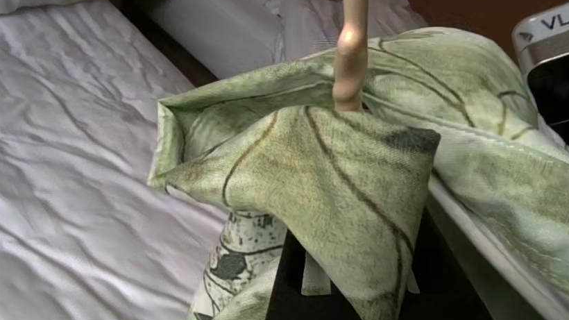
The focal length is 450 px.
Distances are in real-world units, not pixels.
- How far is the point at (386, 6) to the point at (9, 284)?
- About 1824 millimetres.
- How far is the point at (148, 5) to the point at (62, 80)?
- About 1208 millimetres.
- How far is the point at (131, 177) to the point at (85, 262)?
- About 168 millimetres.
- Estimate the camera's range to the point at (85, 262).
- About 501 millimetres.
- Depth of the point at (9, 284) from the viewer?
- About 444 millimetres.
